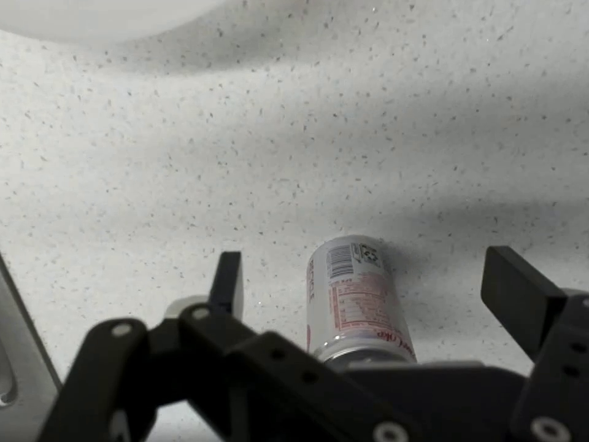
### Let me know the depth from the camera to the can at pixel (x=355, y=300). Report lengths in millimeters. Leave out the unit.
242

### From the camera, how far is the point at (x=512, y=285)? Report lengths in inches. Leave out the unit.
5.6

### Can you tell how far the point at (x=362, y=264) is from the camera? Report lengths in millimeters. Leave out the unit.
271

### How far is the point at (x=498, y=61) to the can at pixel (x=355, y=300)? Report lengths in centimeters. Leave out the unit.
15.3

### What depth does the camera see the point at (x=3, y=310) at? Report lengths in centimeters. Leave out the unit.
34.4

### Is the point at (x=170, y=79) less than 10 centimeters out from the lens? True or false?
False.

